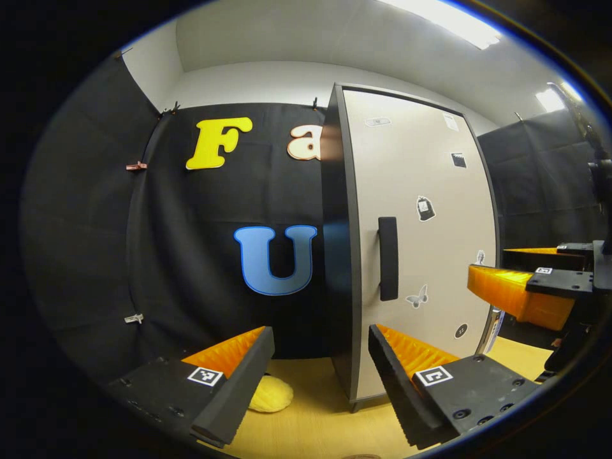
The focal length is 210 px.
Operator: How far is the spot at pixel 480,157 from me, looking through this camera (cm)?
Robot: 34.6 centimetres
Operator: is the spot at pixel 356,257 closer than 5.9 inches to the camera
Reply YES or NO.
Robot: NO
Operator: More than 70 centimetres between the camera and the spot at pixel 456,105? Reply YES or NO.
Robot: YES
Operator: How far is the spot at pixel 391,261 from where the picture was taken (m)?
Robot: 0.306 metres
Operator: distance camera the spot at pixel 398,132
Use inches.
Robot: 13.6 inches
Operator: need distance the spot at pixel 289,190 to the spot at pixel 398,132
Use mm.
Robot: 536 millimetres
